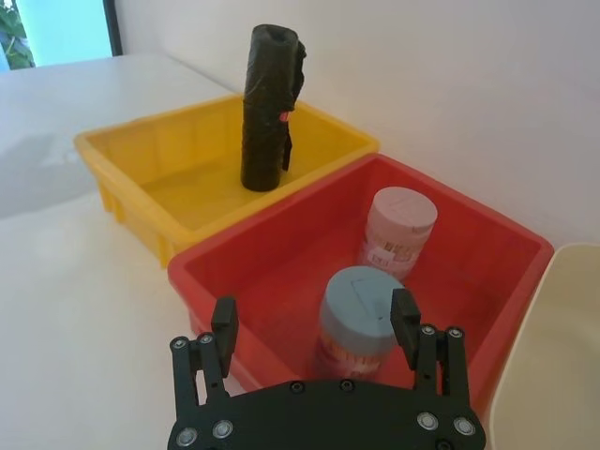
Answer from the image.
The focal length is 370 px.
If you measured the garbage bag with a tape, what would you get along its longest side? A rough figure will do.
About 161 millimeters

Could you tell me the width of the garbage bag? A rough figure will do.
About 47 millimeters

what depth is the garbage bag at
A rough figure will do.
About 338 millimeters

